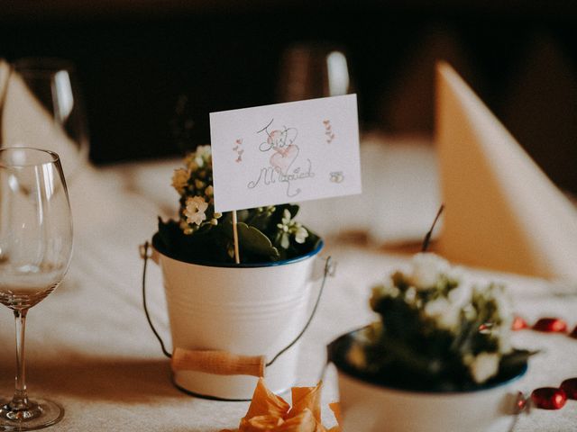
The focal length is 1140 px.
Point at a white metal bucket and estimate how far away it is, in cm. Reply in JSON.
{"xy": [240, 318], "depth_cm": 79.6}
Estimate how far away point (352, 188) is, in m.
0.814
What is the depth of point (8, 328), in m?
0.925
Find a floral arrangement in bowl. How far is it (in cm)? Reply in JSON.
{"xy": [435, 332], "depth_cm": 64.6}
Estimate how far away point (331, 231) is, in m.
1.212
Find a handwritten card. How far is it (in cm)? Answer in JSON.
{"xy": [286, 152], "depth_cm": 78.9}
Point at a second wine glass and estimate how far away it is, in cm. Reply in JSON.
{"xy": [47, 110], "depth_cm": 101.9}
